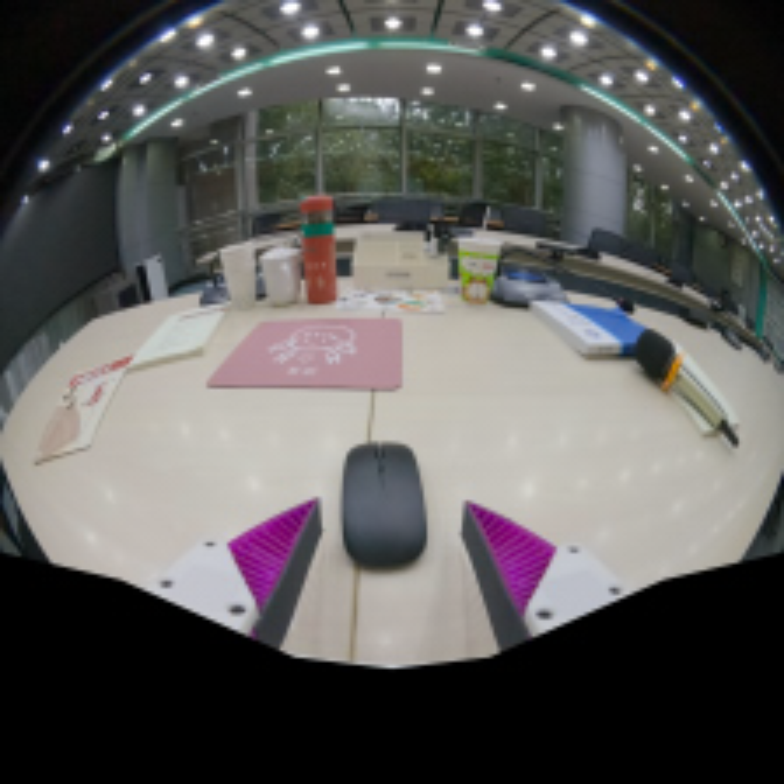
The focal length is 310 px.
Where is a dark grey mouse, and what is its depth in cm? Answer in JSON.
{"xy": [386, 523], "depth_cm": 18.5}
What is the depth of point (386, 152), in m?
3.89
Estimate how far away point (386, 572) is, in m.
0.18
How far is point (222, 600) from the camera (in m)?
0.06
